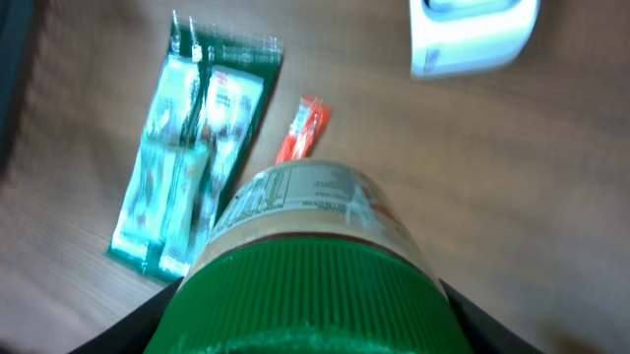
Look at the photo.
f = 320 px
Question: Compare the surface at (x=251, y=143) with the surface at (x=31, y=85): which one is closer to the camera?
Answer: surface at (x=251, y=143)

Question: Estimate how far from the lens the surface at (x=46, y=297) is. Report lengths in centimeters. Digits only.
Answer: 43.7

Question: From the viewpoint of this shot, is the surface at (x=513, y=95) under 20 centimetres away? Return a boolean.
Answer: False

